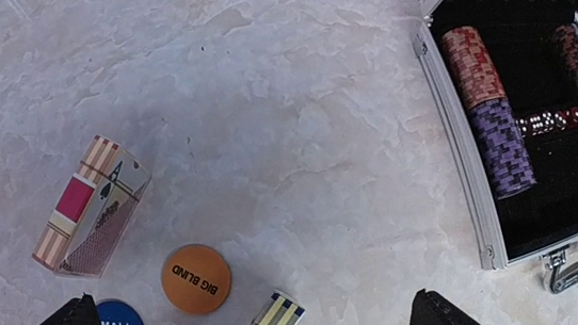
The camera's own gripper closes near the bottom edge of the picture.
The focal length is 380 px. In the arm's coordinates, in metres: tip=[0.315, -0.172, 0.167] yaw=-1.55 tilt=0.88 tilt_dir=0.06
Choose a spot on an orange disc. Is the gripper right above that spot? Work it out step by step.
Orange disc: at (196, 273)
Where the gripper would land: (260, 308)
Offset right in the image: about -0.046 m
Offset up in the image: about 0.022 m
Image right, in the arm's axes = (cos(yaw), sin(yaw)) = (cos(-1.55), sin(-1.55)) = (0.021, -1.000)
Image up, in the arm's axes = (-sin(yaw), cos(yaw)) = (1.000, 0.021)
Move = offset right * image right + offset up * image up = -0.046 * (0.021, -1.000) + 0.022 * (1.000, 0.021) = (0.021, 0.046) m
New position = tip + move = (0.315, -0.172) + (0.021, 0.046) = (0.336, -0.126) m
Length of the move = sqrt(0.021^2 + 0.046^2) = 0.051 m
Lined up (within 0.02 m)? 0.051 >= 0.02, so no
